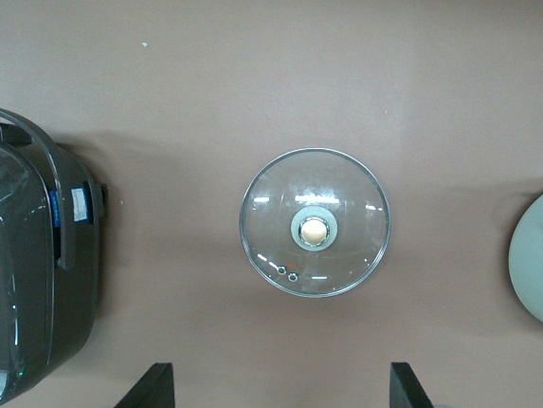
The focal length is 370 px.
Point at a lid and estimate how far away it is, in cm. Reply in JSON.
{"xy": [315, 213], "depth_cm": 55.6}
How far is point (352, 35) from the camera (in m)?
0.540
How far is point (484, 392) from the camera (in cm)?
62.7
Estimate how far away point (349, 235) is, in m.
0.589
